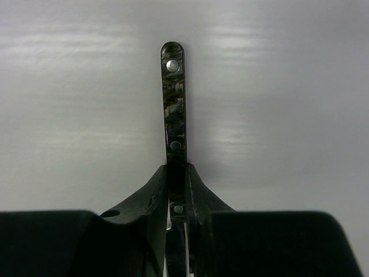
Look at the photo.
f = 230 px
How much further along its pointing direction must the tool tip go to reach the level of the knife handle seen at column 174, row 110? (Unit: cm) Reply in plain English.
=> The knife handle seen at column 174, row 110 lies ahead of the gripper tips, along the gripper axis, by 1.7 centimetres.
